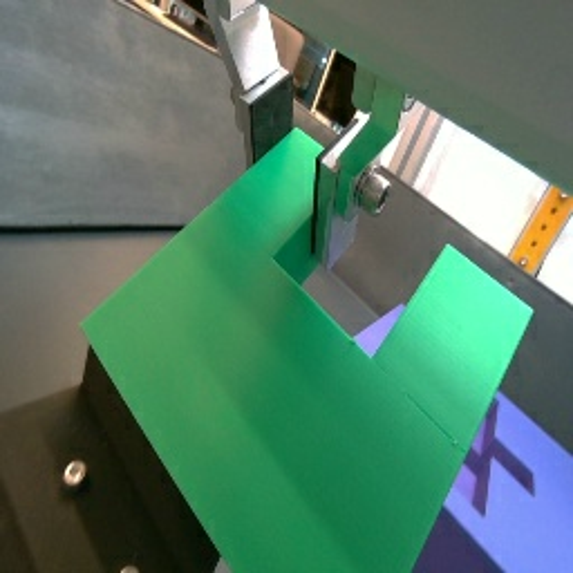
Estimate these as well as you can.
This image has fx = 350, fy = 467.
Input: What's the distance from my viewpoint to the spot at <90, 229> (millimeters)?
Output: 347 millimeters
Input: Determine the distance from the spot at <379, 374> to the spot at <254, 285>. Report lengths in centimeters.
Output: 4.4 centimeters
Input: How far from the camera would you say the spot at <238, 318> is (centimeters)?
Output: 10.8 centimeters
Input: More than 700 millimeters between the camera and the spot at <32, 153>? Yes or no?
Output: no
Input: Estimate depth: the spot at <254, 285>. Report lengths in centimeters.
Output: 11.3 centimeters
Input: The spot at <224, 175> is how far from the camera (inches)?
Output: 20.0 inches
